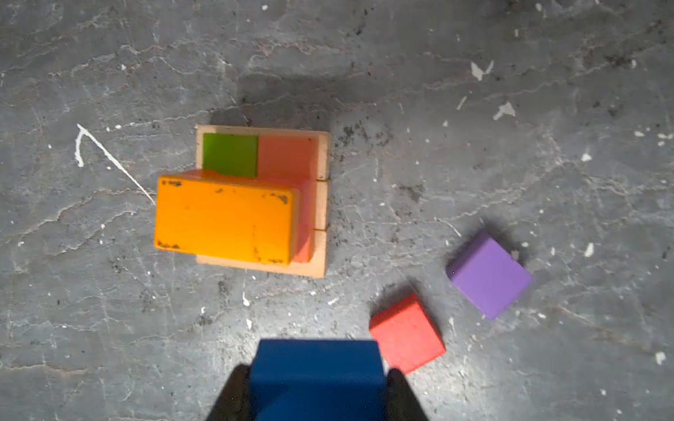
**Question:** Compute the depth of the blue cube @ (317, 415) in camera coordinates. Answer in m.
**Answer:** 0.088 m.

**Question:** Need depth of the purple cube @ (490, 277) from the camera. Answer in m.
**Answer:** 0.204 m.

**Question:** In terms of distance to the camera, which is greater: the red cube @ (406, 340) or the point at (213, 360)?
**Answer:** The point at (213, 360).

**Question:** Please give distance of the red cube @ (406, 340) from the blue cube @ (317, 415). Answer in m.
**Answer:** 0.134 m.

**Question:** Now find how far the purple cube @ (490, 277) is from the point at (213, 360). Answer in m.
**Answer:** 0.169 m.

